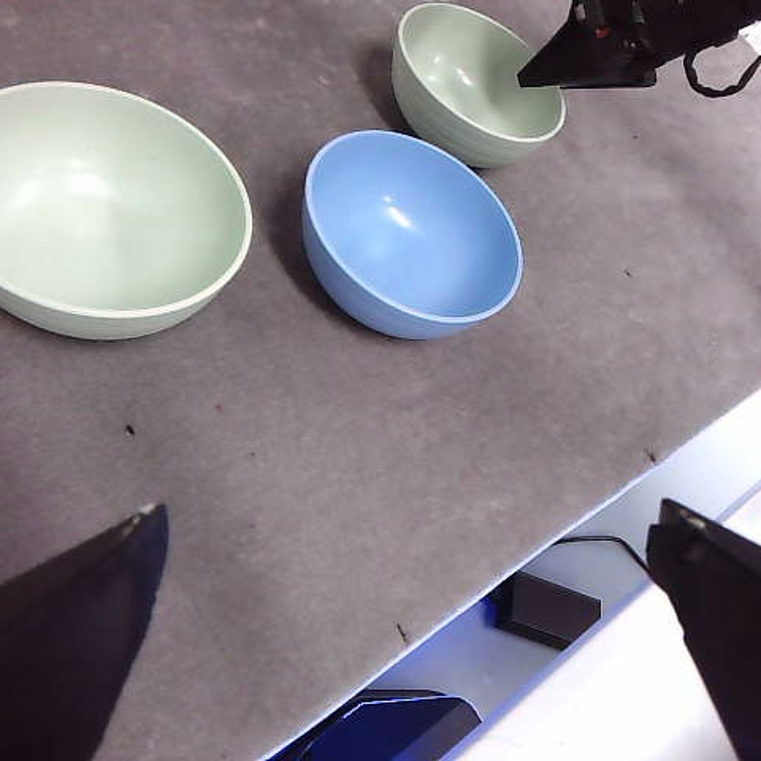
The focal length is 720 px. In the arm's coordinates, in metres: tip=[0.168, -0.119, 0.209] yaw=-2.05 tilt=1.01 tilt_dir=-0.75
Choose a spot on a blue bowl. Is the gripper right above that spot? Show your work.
Blue bowl: at (413, 246)
Where the gripper would land: (211, 716)
Gap right in the image ~ 0.087 m
Gap up in the image ~ 0.290 m
Image right, in the arm's axes = (cos(yaw), sin(yaw)) = (cos(-2.05), sin(-2.05)) = (-0.461, -0.887)
Image up, in the arm's axes = (-sin(yaw), cos(yaw)) = (0.887, -0.461)
Move = gap right * image right + gap up * image up = 0.087 * (-0.461, -0.887) + 0.290 * (0.887, -0.461) = (0.217, -0.211) m
Goal = tip + move = (0.168, -0.119) + (0.217, -0.211) = (0.385, -0.330) m
Distance to move = sqrt(0.217**2 + (-0.211)**2) = 0.303 m
Lined up (within 0.02 m)? 0.303 >= 0.02, so no
